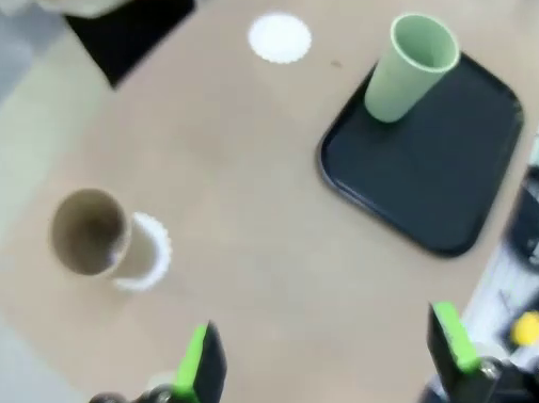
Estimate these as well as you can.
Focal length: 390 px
(1) How much distance separates the camera from the bare coaster? Report lengths in m. Leave out the unit.
Solution: 0.589
(2) For a 0.082 m opening, is the bare coaster narrow enough?
Solution: No
